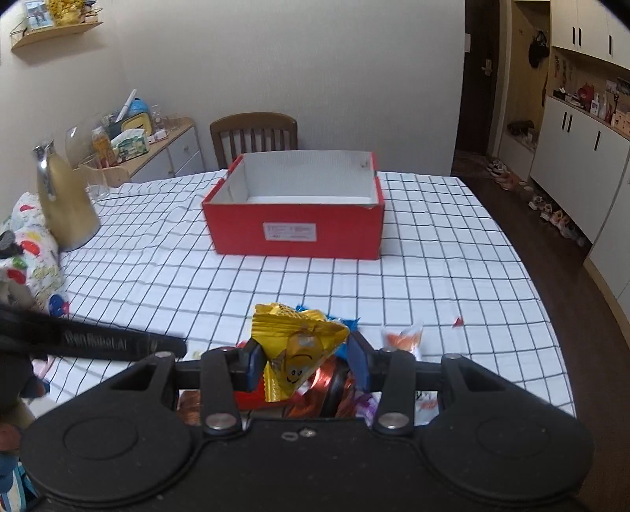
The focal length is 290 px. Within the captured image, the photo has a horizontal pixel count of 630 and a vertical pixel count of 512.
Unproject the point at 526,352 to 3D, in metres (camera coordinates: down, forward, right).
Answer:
(0.114, 0.303, 0.294)

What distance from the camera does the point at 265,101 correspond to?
1141 millimetres

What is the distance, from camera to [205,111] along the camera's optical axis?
116.8cm

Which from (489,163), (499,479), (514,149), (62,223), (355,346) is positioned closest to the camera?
(499,479)

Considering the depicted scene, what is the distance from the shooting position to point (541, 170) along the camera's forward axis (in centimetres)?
174.8

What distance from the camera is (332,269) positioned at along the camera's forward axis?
44.7 centimetres

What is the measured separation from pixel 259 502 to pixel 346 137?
138.2 centimetres

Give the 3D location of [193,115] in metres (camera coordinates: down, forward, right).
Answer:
(-0.727, 1.182, -0.548)

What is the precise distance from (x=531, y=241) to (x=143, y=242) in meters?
2.142

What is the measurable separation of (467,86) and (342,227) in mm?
2850

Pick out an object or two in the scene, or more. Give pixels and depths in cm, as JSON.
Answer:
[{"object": "crinkly yellow foil packet", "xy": [299, 347], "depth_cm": 12.8}, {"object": "bench", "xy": [433, 284], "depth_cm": 41.0}]

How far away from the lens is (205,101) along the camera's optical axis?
1136 millimetres

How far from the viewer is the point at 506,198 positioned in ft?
6.502

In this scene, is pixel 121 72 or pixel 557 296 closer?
pixel 121 72

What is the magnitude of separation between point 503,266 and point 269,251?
40.1cm

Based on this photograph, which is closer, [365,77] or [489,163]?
[365,77]

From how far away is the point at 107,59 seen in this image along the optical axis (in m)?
0.833

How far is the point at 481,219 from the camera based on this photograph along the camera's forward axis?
527mm
